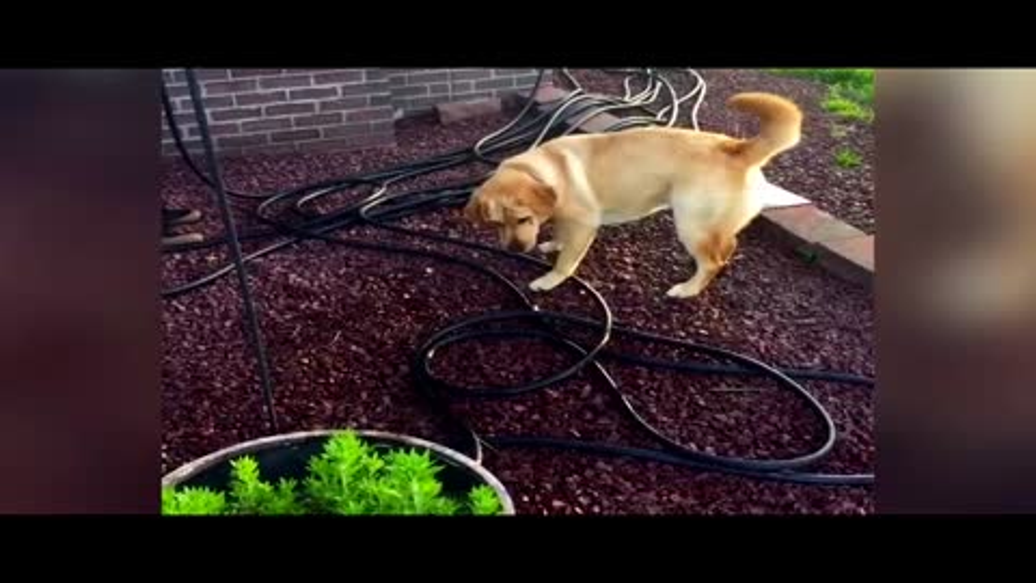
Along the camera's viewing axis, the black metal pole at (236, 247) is two hundred eighty-nine centimetres out.
